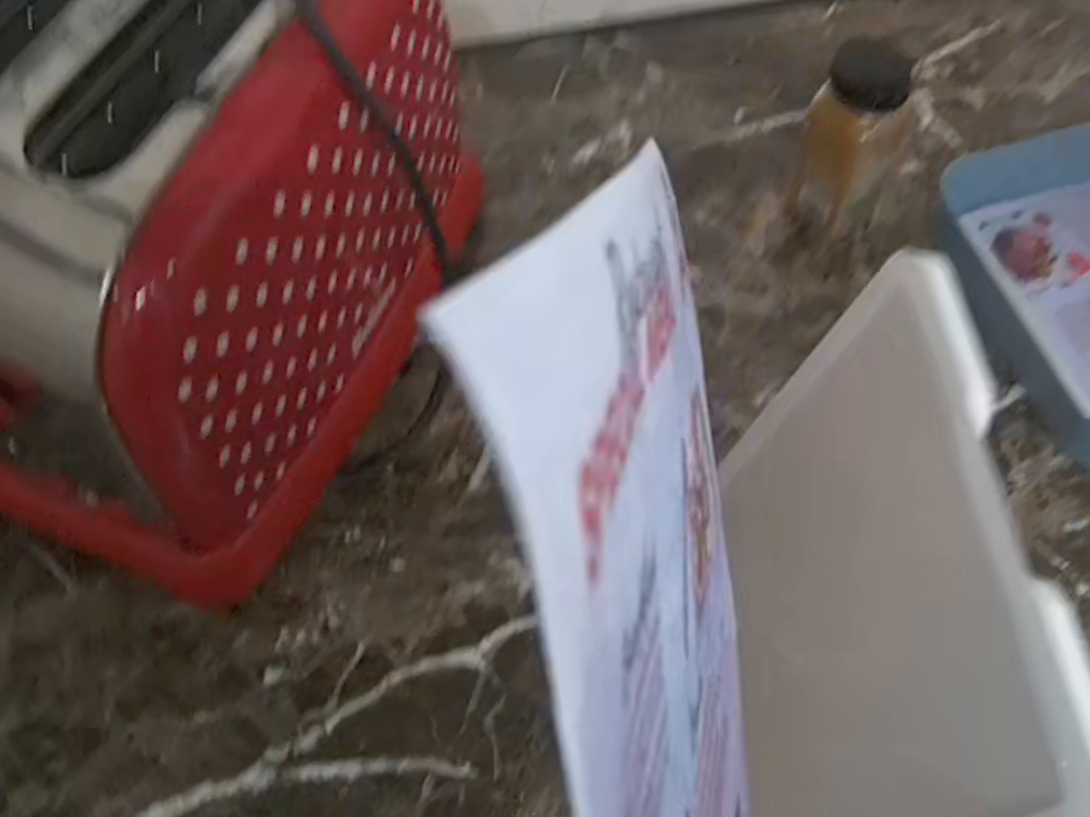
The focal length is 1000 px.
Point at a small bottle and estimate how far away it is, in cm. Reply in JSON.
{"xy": [870, 74], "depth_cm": 51.2}
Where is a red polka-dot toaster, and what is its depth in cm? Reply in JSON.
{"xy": [101, 191], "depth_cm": 33.4}
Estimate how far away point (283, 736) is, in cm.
42.9
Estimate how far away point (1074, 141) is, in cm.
59.8
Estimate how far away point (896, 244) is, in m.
0.594
